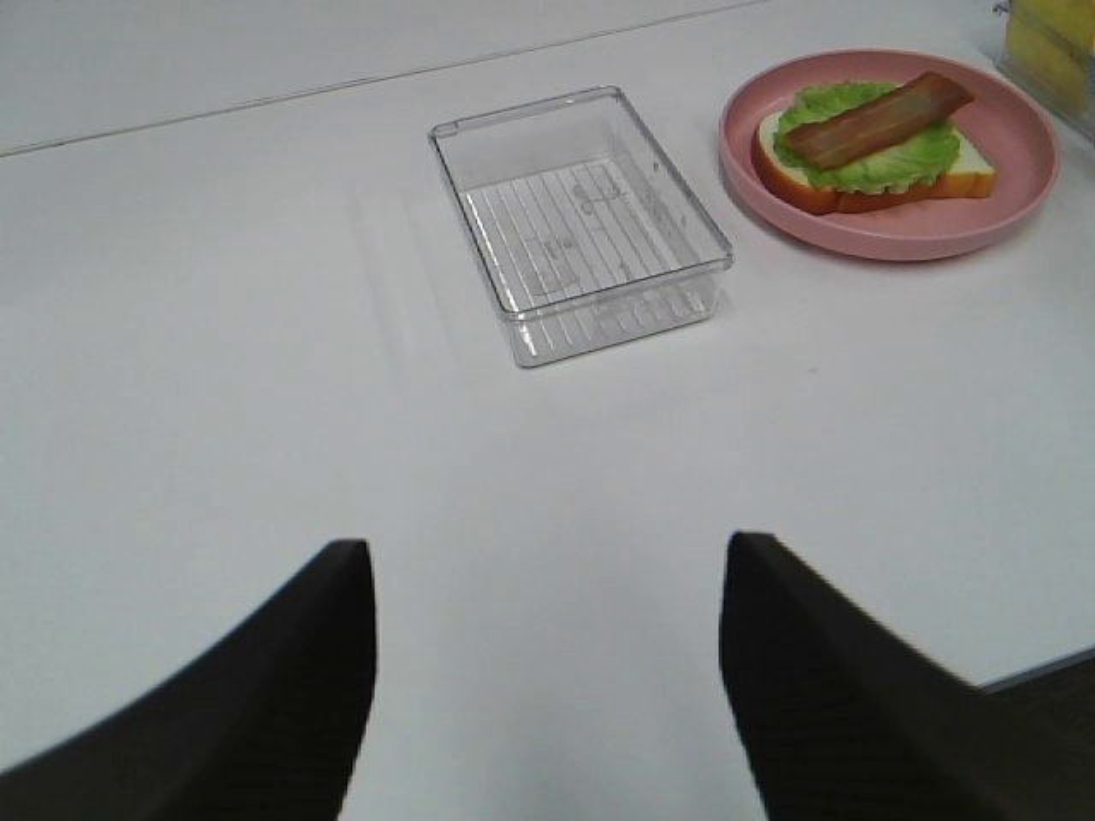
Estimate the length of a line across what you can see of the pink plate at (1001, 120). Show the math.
Physical size ≈ 20.5 cm
Opposite edges: (721, 154), (1058, 154)
Apparent size = 1058 - 721 = 337 px
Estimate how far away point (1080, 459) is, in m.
0.42
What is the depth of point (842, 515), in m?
0.40
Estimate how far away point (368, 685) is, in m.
0.12
